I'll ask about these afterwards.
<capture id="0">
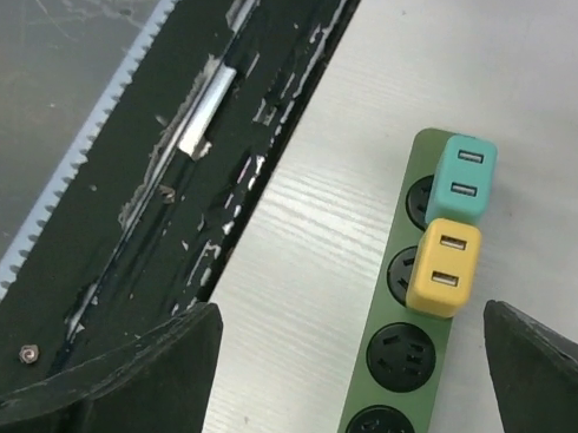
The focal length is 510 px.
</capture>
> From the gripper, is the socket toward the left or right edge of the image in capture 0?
right
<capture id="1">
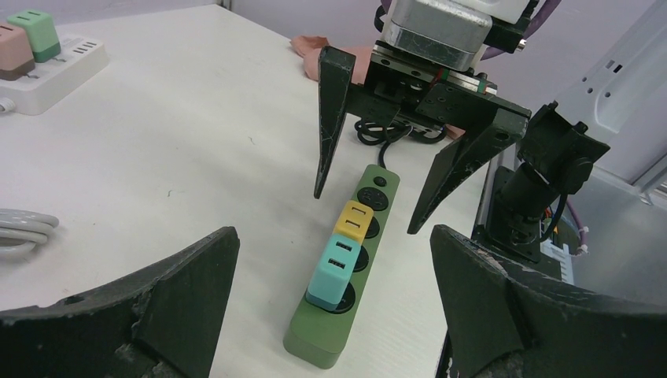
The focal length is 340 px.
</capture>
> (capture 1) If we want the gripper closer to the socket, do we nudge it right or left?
left
